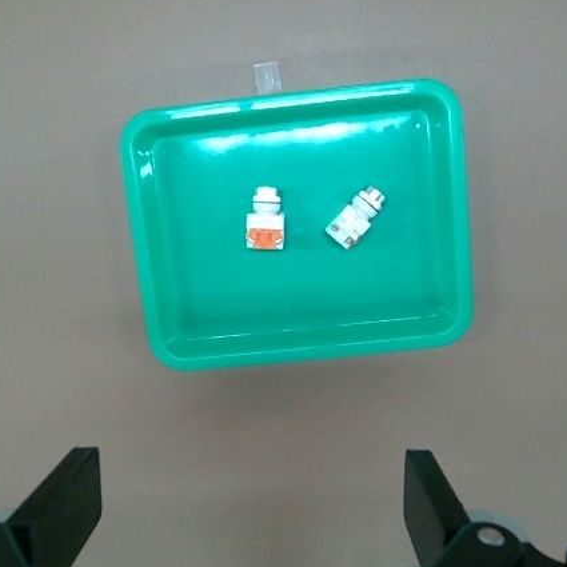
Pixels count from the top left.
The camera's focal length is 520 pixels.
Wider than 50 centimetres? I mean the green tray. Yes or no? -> No
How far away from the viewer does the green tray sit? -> 55.5 centimetres
